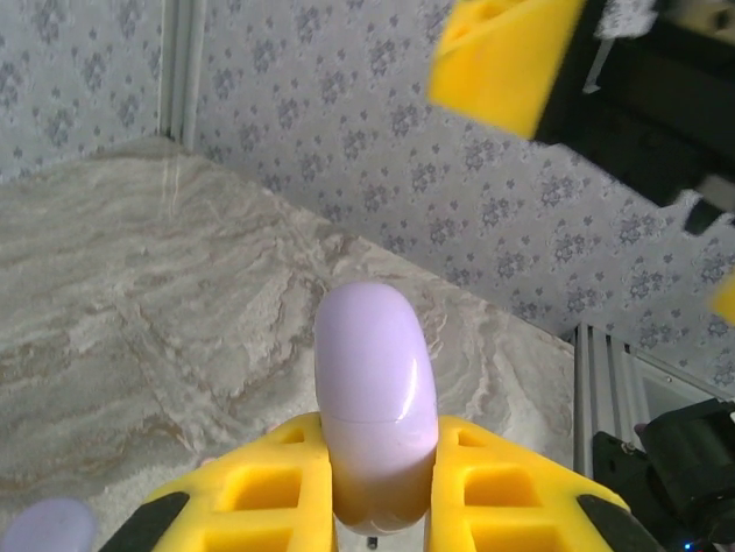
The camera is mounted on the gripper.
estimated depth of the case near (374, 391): 7.2 cm
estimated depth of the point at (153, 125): 74.6 cm
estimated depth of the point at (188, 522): 5.7 cm
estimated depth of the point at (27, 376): 36.5 cm
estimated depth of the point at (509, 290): 71.0 cm
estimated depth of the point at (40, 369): 37.2 cm
